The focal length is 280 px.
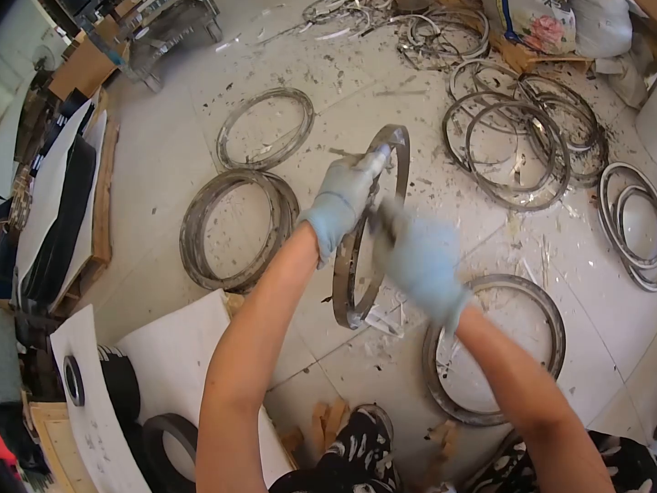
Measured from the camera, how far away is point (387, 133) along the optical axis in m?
0.347

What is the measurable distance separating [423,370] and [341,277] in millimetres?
364

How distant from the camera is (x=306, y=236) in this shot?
27.6 centimetres

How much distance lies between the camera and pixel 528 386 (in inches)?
8.10

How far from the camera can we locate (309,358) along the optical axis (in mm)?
624

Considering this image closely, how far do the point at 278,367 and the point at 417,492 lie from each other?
470mm

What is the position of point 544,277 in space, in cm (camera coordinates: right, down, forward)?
(50.8, 7.6, 51.8)

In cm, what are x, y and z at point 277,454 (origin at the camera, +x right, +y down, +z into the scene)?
(-11.8, 41.2, 44.3)

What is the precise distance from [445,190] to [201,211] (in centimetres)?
71.4

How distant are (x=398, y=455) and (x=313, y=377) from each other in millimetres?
277

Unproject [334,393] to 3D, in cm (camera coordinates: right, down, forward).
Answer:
(0.4, 33.7, 58.5)

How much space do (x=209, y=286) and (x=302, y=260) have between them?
21.85 inches

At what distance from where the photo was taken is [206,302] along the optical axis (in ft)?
2.007

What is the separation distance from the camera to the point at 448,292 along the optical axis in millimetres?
263

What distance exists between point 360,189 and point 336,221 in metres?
0.042

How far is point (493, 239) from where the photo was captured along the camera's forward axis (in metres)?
0.580

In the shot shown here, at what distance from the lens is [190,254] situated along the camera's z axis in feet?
2.560

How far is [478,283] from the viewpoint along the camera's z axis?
56.5 cm
